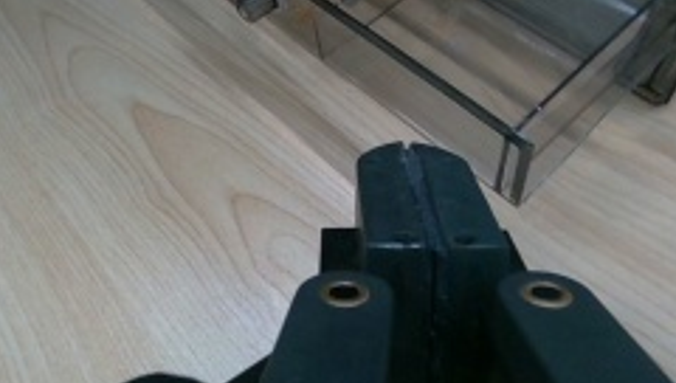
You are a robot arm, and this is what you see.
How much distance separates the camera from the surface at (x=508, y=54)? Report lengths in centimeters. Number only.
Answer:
23.1
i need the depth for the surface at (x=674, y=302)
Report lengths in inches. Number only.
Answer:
6.8
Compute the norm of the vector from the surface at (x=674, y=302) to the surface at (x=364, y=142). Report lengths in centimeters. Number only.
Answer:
10.5
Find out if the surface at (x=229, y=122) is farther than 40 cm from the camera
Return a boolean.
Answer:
false
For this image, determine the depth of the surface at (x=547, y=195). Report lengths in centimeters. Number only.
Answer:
19.4
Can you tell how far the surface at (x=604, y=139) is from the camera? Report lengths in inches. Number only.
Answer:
8.1
